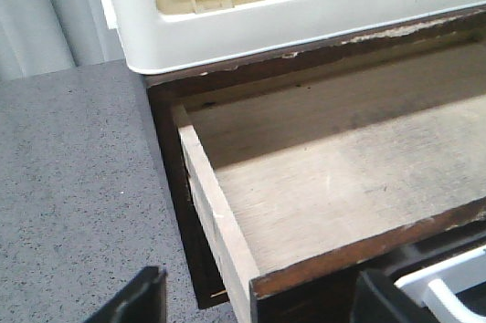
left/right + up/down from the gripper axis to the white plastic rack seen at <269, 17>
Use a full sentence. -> To line the gripper up with the white plastic rack seen at <269, 17> in its own frame, it should move 1 cm to the right and 6 cm up.
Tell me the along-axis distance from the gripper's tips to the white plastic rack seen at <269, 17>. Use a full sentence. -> In the pointing direction, the distance still to close between the jaws and the white plastic rack seen at <269, 17> is 17 cm.
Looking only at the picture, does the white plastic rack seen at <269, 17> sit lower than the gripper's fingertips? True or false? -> False.
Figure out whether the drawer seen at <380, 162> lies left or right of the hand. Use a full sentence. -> Relative to my fingers, the drawer seen at <380, 162> is on my right.
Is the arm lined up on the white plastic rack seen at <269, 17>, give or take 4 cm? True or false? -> false
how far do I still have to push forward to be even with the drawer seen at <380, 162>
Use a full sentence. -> Looking down the gripper's axis, the fingertips are behind the drawer seen at <380, 162> by 20 cm.
